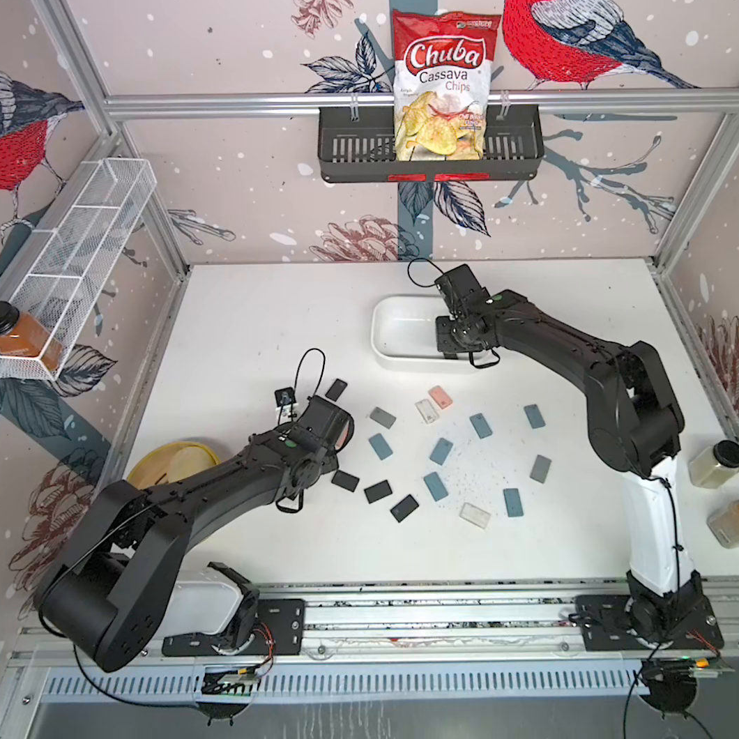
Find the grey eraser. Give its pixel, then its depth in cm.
(383, 417), 96.9 cm
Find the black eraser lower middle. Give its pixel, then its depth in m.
(374, 493), 0.873 m
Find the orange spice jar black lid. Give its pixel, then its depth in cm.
(8, 331), 60.7 cm
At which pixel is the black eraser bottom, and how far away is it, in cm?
(401, 509), 85.6 cm
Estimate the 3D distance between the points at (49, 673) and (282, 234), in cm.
88.6
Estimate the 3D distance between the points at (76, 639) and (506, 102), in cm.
94.1
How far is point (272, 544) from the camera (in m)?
0.82
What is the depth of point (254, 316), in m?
1.15
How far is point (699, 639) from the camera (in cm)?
72.6
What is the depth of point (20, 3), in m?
0.78
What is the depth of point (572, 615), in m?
0.74
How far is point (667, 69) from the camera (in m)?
0.94
